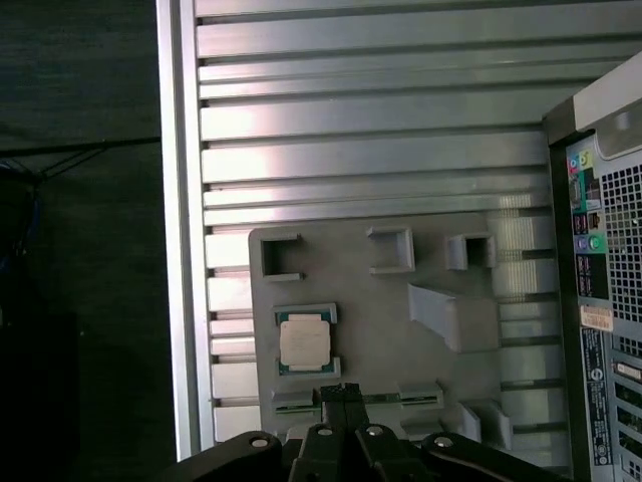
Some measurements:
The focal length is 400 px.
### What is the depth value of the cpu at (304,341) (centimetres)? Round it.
~34 centimeters

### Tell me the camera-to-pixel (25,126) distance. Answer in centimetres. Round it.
~125 centimeters

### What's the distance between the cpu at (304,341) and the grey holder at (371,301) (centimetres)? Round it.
~7 centimeters

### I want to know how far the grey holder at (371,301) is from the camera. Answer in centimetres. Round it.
~36 centimeters

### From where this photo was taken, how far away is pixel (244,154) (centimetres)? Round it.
~37 centimeters

